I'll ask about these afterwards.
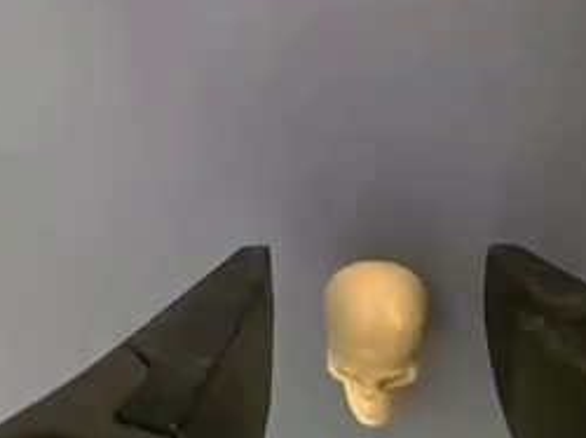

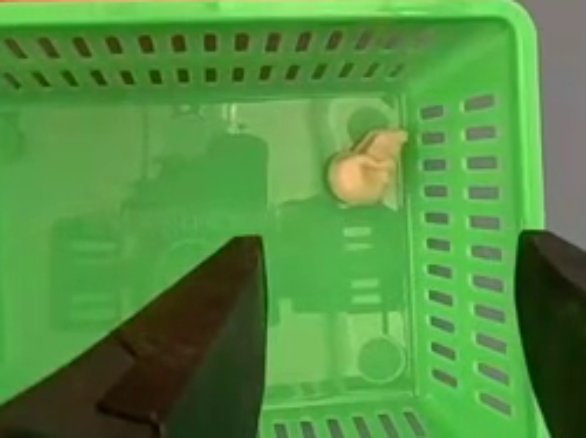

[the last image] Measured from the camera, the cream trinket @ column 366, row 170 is twenty centimetres away.
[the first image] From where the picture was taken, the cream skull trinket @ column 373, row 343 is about ten centimetres away.
